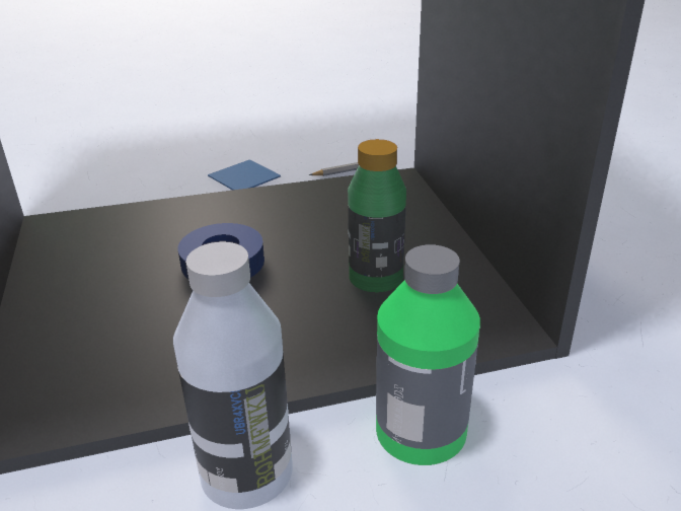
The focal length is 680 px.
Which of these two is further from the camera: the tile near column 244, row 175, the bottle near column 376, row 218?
The tile.
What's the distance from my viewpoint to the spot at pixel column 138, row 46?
Roughly 1202 millimeters.
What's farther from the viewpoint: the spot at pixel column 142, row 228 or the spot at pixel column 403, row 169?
The spot at pixel column 403, row 169.
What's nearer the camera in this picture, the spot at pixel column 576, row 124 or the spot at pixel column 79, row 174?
The spot at pixel column 576, row 124.
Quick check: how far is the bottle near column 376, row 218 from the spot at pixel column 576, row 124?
Roughly 164 millimeters.
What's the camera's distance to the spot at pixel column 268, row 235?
Roughly 639 millimeters.
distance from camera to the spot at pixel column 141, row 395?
Roughly 466 millimeters.
